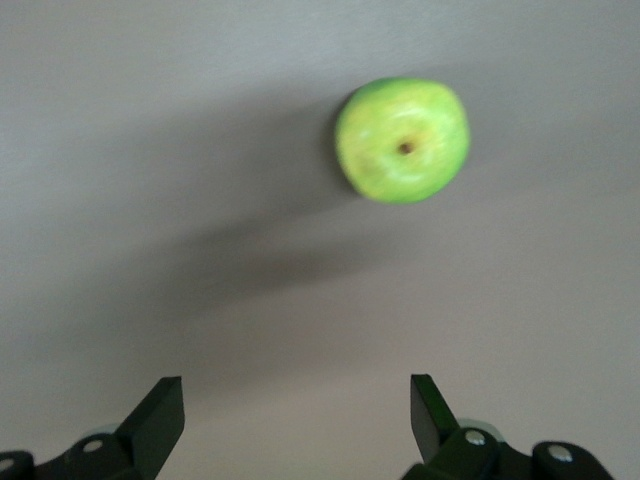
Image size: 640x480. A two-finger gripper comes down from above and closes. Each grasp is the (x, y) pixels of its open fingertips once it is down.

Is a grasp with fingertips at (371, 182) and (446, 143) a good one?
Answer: No

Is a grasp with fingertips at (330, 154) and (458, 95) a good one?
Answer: Yes

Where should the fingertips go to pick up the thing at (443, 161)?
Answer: [[360, 197], [436, 76]]

